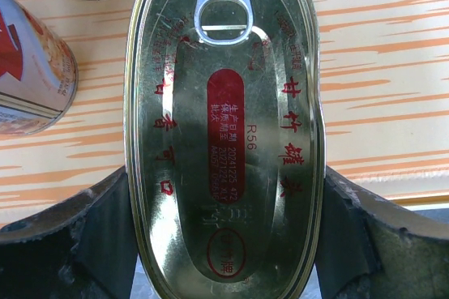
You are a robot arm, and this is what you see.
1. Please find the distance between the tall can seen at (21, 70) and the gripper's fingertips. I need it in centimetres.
Estimated at 9.4 centimetres.
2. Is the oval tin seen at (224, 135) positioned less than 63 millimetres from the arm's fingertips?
Yes.
